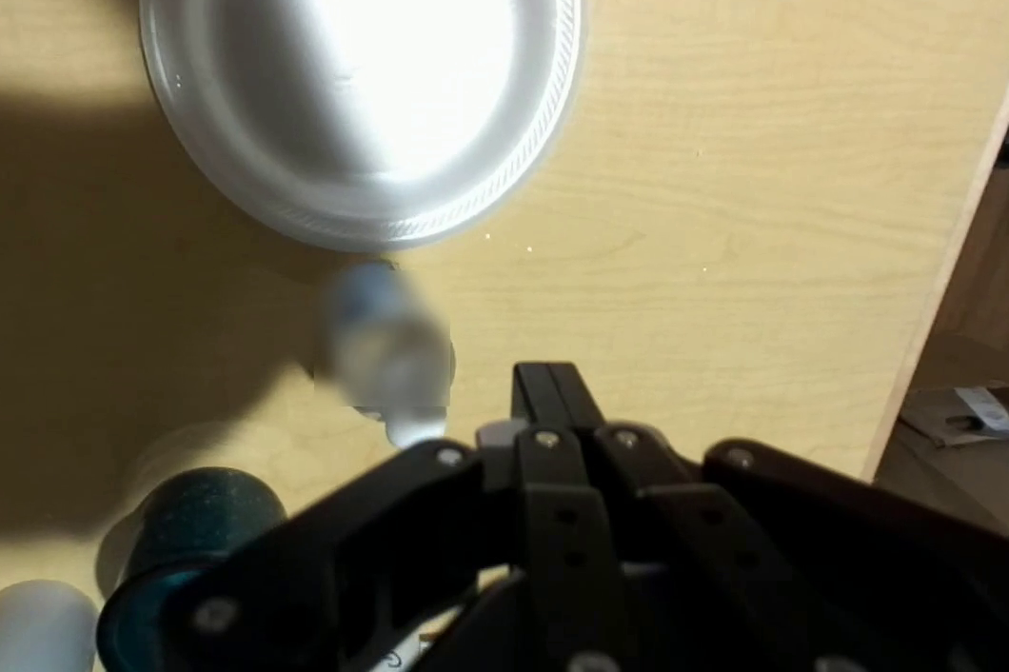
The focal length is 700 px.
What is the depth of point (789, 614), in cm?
7.7
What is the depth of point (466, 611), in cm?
9.0
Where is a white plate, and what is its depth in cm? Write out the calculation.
Position in the image: (366, 99)
Endpoints: (168, 118), (561, 118)
Size in the image = 561 − 168 = 393 px
Real size ≈ 20.8 cm
Depth = focal length × real size ÷ size in the image = 700 × 20.8 ÷ 393 = 37.0 cm
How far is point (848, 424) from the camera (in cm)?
53.5
